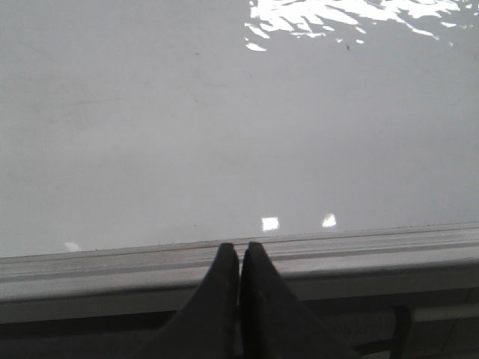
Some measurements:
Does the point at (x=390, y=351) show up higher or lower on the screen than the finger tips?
lower
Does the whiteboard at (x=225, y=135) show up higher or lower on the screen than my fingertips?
higher
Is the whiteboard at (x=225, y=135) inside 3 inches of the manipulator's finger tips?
nope
